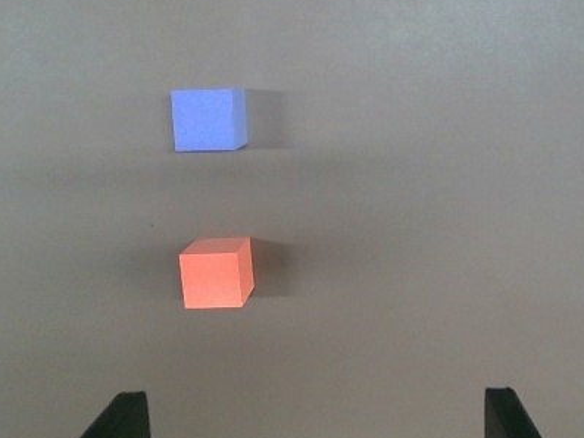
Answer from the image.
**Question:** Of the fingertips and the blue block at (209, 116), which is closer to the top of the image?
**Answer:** the blue block at (209, 116)

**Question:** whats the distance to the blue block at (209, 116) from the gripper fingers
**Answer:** 43.8 cm

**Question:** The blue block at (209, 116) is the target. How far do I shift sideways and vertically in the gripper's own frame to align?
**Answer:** left: 12.9 cm; up: 8.7 cm

